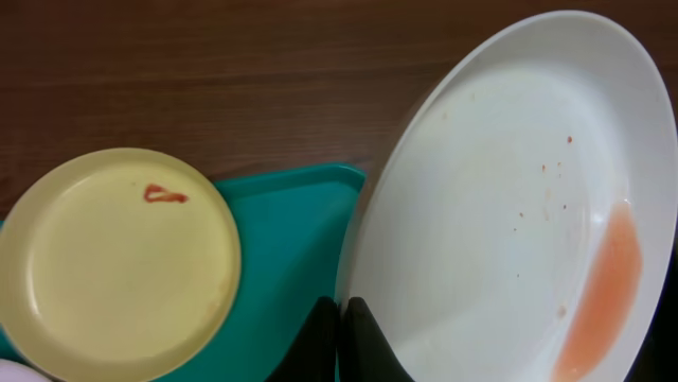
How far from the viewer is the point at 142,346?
284 millimetres

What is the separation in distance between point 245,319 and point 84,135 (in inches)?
9.10

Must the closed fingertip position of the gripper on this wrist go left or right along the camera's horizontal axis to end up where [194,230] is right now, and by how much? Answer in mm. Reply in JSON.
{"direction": "left", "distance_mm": 128}

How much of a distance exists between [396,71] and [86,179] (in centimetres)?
31.2

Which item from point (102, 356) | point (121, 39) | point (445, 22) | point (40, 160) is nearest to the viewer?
point (102, 356)

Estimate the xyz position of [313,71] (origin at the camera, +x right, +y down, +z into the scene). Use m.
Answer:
(-0.029, -0.125, 0.356)

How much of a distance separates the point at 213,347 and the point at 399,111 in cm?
28.0

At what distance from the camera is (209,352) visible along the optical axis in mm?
289

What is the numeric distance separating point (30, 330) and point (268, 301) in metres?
0.186

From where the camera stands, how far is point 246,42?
35.7 centimetres

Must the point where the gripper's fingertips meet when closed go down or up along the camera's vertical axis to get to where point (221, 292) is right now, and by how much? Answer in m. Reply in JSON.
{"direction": "down", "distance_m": 0.052}

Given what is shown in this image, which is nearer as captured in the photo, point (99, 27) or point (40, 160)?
point (40, 160)

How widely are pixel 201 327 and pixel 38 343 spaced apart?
0.122m

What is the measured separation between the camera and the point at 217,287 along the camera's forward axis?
0.296 metres

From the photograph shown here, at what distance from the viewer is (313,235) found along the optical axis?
1.042ft

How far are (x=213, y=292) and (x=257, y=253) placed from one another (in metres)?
0.049

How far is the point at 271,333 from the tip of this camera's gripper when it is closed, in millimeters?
227

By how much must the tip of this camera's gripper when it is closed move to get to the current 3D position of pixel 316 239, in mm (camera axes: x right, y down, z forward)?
(-22, 9, 221)

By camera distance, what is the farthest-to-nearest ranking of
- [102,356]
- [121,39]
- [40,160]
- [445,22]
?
[445,22], [121,39], [40,160], [102,356]

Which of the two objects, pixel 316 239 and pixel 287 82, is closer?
pixel 316 239

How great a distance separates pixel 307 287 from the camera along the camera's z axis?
0.307m

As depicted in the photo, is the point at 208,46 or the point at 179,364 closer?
the point at 179,364

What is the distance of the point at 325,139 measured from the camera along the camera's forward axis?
341 mm

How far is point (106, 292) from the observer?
0.951 feet

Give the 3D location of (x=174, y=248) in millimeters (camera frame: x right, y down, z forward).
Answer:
(-146, 49, 300)

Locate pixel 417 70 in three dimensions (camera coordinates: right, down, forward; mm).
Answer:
(82, -129, 366)

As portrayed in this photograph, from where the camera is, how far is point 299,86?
351 millimetres
